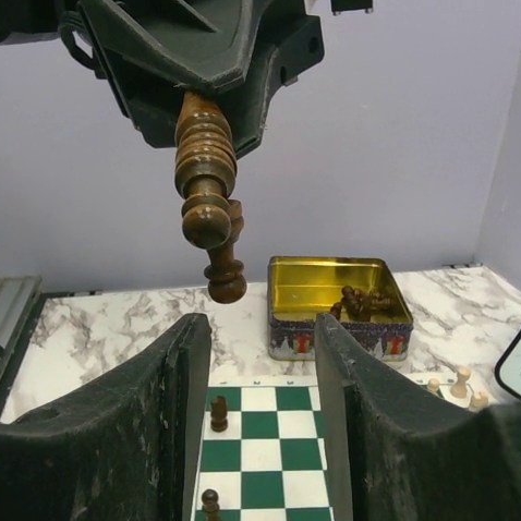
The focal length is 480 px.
distance from camera to the board seen at (263, 458) (millimeters) = 436
